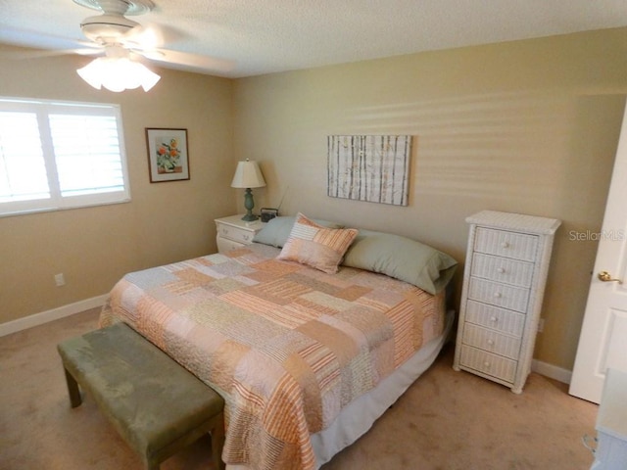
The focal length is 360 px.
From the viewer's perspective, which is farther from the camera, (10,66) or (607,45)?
(10,66)

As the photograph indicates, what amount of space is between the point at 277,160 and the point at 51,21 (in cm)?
214

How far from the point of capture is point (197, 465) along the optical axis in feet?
5.91

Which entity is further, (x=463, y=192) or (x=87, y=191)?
(x=87, y=191)

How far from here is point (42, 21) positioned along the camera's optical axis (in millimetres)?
2062

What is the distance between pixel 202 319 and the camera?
75.4 inches

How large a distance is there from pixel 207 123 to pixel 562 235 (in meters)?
3.46

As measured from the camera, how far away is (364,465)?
179cm

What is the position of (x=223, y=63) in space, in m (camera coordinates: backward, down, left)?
(-3.16, -1.52, 0.79)

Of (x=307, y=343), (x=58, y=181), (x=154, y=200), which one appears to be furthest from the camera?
(x=154, y=200)

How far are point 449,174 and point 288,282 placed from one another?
4.71 feet

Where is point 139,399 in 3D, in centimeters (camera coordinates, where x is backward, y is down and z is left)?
(-159, 73, 77)

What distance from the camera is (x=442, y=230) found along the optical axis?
2.78 m

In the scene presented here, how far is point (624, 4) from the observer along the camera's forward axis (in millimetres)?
1643

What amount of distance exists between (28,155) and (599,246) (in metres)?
4.04

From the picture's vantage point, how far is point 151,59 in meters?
3.01

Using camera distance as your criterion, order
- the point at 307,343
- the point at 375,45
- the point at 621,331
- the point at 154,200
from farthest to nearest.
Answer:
the point at 154,200 > the point at 375,45 > the point at 621,331 > the point at 307,343

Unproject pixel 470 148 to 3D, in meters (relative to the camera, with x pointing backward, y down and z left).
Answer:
(-2.54, -0.62, -1.12)

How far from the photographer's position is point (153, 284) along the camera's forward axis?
7.73 ft

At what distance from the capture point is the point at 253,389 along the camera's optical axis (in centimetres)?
152

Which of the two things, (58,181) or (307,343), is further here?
(58,181)

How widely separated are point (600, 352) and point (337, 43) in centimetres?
256

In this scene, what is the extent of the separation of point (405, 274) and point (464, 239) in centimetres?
61
